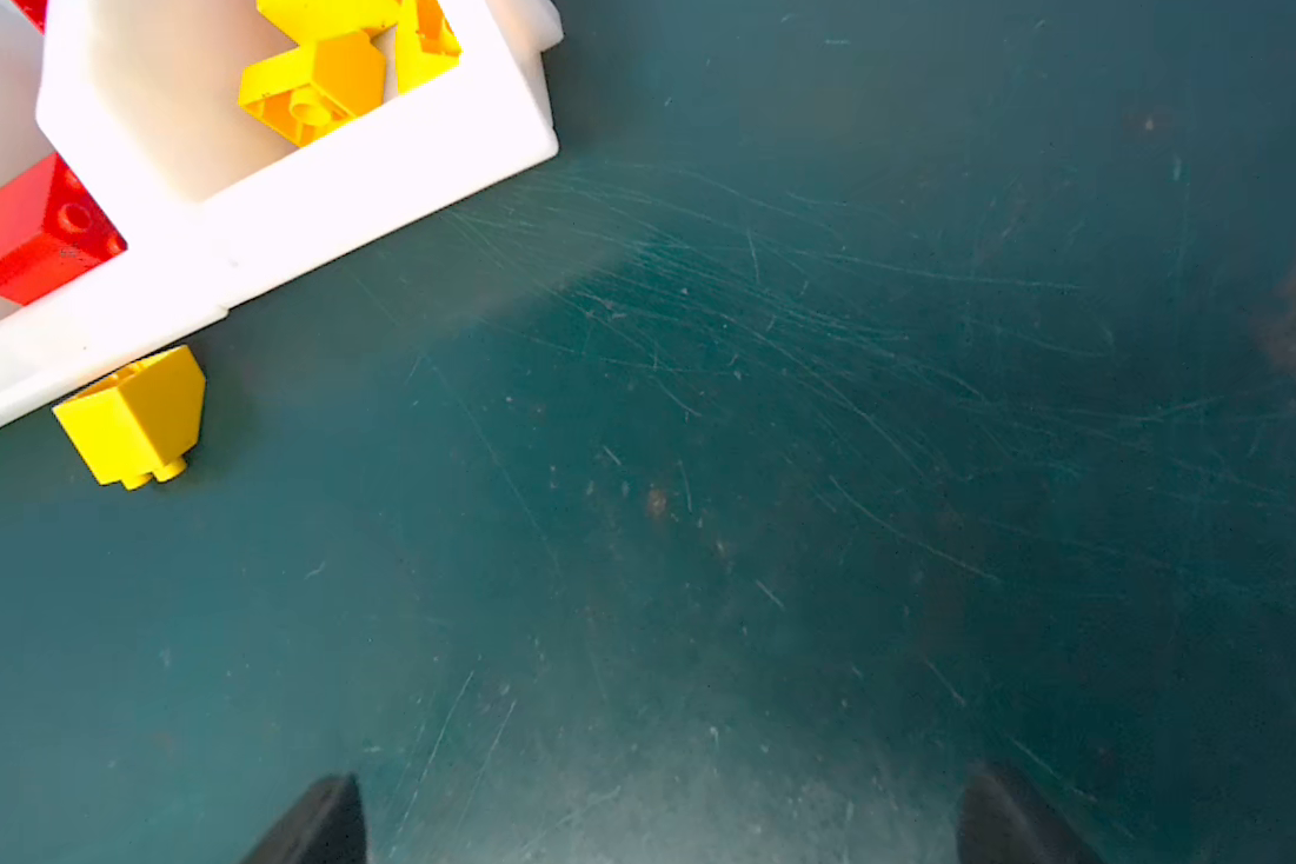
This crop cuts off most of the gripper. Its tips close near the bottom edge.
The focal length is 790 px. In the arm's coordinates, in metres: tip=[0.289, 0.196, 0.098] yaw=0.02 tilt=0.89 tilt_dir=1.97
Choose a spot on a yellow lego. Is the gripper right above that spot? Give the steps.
Yellow lego: at (135, 420)
Where the gripper would land: (793, 751)
Gap right in the image ~ -0.200 m
Gap up in the image ~ 0.087 m
Image right, in the arm's axes = (cos(yaw), sin(yaw)) = (cos(0.02), sin(0.02)) = (1.000, 0.020)
Image up, in the arm's axes = (-sin(yaw), cos(yaw)) = (-0.020, 1.000)
Move = gap right * image right + gap up * image up = -0.200 * (1.000, 0.020) + 0.087 * (-0.020, 1.000) = (-0.202, 0.083) m
New position = tip + move = (0.289, 0.196) + (-0.202, 0.083) = (0.087, 0.279) m
Length of the move = sqrt((-0.202)**2 + 0.083**2) = 0.218 m
Lined up (within 0.02 m)? 0.218 >= 0.02, so no
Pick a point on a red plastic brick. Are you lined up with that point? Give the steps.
Red plastic brick: at (41, 224)
Where the gripper would land: (793, 751)
Gap right in the image ~ -0.208 m
Gap up in the image ~ 0.137 m
Image right, in the arm's axes = (cos(yaw), sin(yaw)) = (cos(0.02), sin(0.02)) = (1.000, 0.020)
Image up, in the arm's axes = (-sin(yaw), cos(yaw)) = (-0.020, 1.000)
Move = gap right * image right + gap up * image up = -0.208 * (1.000, 0.020) + 0.137 * (-0.020, 1.000) = (-0.211, 0.133) m
New position = tip + move = (0.289, 0.196) + (-0.211, 0.133) = (0.078, 0.329) m
Length of the move = sqrt((-0.211)**2 + 0.133**2) = 0.249 m
Lined up (within 0.02 m)? 0.249 >= 0.02, so no
